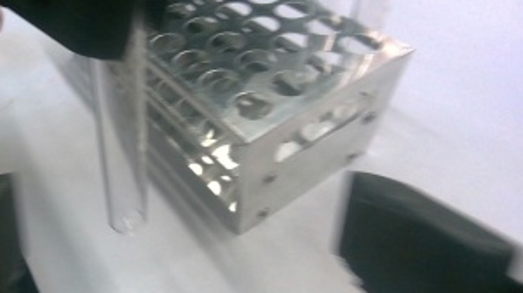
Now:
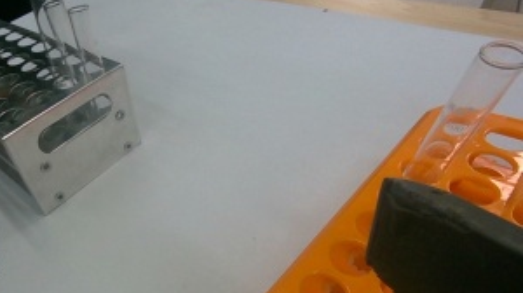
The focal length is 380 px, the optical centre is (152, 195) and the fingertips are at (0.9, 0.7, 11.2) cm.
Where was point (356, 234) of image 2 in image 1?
out of view
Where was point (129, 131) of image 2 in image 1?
[364, 138]
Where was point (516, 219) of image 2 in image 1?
out of view
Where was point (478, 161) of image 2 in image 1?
out of view
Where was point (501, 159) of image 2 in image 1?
out of view
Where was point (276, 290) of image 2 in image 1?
out of view
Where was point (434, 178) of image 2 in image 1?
out of view
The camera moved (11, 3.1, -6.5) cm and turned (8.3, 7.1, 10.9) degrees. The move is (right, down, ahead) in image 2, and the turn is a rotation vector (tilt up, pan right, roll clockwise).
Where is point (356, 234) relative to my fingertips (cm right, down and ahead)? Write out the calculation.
Match in image 1: out of view, so can't triangulate
Depth: about 17.1 cm
Right of the camera = (x - centre x) * depth / focal length = (356 - 152) * 17.1 / 380 = 9.2 cm
Down from the camera = (y - centre y) * depth / focal length = (234 - 195) * 17.1 / 380 = 1.8 cm
Offset = (right, down, depth) - fingertips = (9.2, 1.8, 17.1) - (0.9, 0.7, 11.2) = (8.3, 1.1, 5.9) cm
Between the fingers? no
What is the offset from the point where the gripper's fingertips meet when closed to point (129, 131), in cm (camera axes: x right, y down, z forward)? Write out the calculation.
Match in image 1: (364, 138)
Lens distortion: small
Corrected for the turn = (364, 138) rotated by (-8.3, -7.1, -10.9) degrees = (295, 163)
Shift in x = 295 - 129 = 166 px
Pixels from centre = 295 - 152 = 143 px
Depth = (focal length * move right - pixels from centre * move ahead) / shift = (380 * 11 - 143 * (-6.5)) / 166 = (4180 - (-929.5)) / 166 = 5109.5 / 166 = 30.8 cm
Right of the camera = (x - centre x) * depth / focal length = (129 - 152) * 30.8 / 380 = -1.9 cm
Down from the camera = (y - centre y) * depth / focal length = (131 - 195) * 30.8 / 380 = -5.2 cm
Offset = (right, down, depth) - fingertips = (-1.9, -5.2, 30.8) - (0.9, 0.7, 11.2) = (-2.8, -5.9, 19.6) cm
Between the fingers? no
